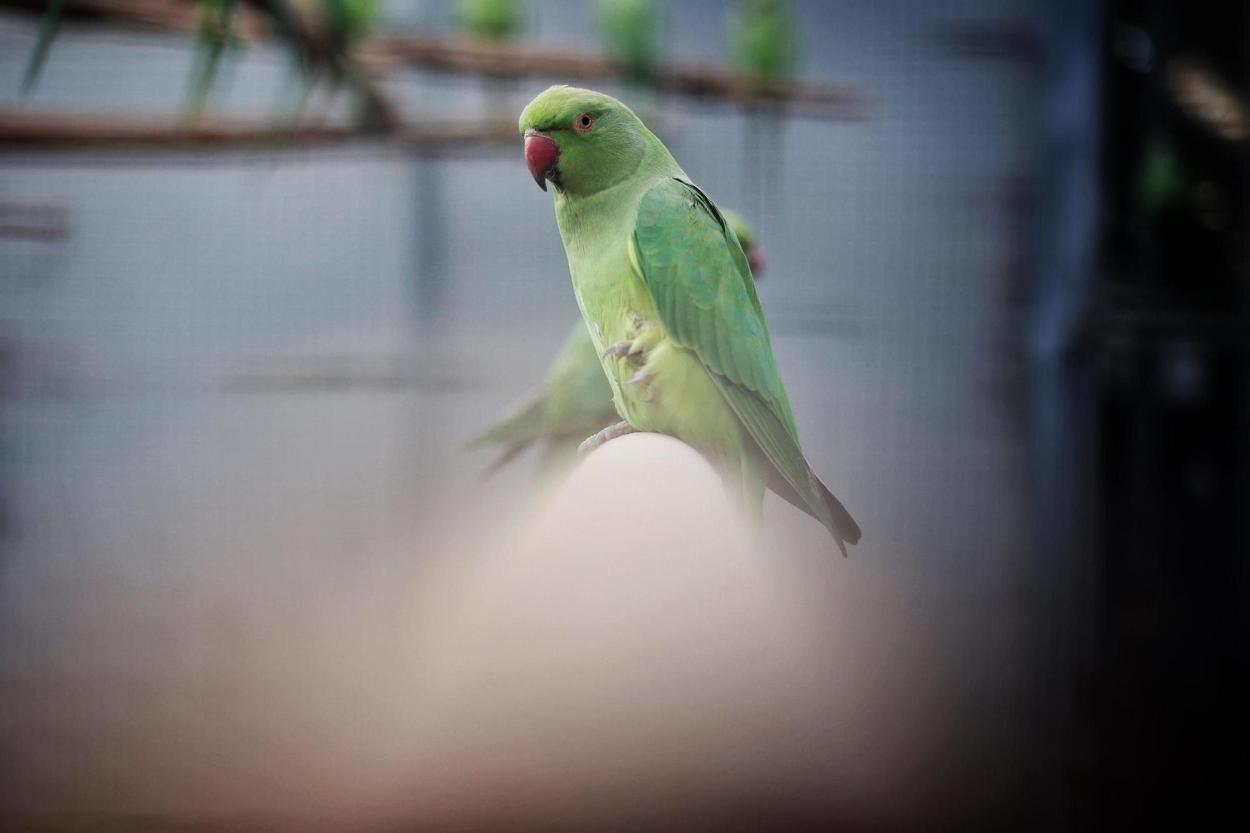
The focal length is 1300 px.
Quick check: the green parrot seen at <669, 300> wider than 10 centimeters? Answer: no
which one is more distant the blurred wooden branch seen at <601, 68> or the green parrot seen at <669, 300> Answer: I think the blurred wooden branch.
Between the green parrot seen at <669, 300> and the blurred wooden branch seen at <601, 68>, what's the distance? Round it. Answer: Just about 66 centimeters.
